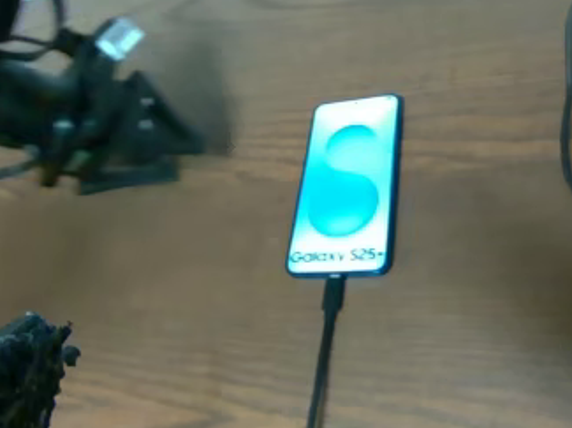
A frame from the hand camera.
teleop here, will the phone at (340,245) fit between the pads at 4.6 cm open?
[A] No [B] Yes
[A]

